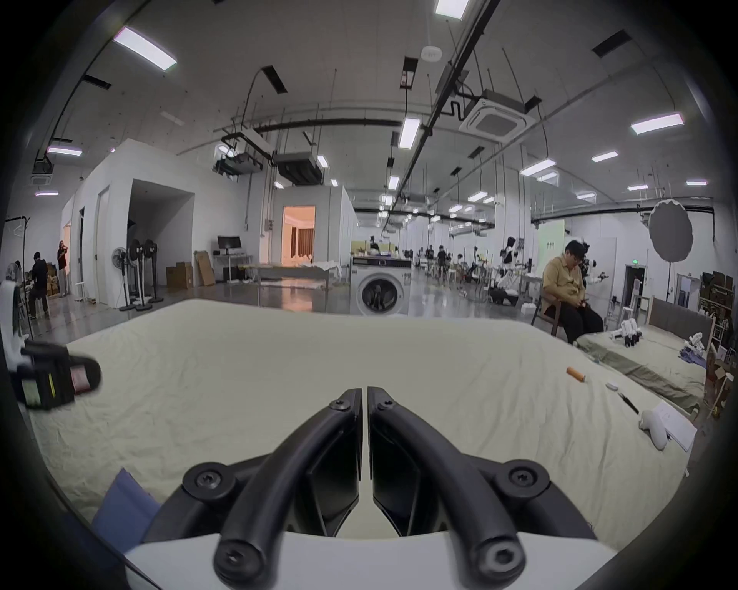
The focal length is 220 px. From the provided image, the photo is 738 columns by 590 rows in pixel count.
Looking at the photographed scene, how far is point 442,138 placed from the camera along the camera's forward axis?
5943mm

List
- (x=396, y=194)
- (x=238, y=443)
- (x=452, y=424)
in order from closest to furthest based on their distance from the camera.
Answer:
1. (x=238, y=443)
2. (x=452, y=424)
3. (x=396, y=194)

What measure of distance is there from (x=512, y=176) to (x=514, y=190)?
0.511 m

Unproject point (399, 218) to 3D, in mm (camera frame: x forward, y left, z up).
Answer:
(7717, -1133, 2855)

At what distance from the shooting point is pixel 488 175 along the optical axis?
22.357ft

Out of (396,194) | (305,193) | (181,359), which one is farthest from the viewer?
(396,194)

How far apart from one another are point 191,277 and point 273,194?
3.736 metres

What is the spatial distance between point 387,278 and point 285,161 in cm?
497.0

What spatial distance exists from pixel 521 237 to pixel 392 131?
551.1cm

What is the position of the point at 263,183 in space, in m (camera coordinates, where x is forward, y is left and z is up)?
(5.589, 3.210, 3.437)

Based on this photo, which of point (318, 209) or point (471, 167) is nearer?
point (318, 209)

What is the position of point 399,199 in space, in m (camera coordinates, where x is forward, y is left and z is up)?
(7.803, -1.142, 3.688)

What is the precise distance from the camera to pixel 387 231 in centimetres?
774.4

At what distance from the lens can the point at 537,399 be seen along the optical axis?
382 millimetres

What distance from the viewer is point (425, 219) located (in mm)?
7745

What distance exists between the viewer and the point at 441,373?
532 millimetres

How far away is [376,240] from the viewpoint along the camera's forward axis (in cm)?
773.0

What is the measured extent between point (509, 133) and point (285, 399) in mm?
4501

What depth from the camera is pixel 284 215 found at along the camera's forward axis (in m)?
6.468

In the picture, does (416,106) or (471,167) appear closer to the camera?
(416,106)

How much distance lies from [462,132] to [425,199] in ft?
9.815

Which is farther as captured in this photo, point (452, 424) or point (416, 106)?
point (416, 106)

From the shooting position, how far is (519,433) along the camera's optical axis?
294mm
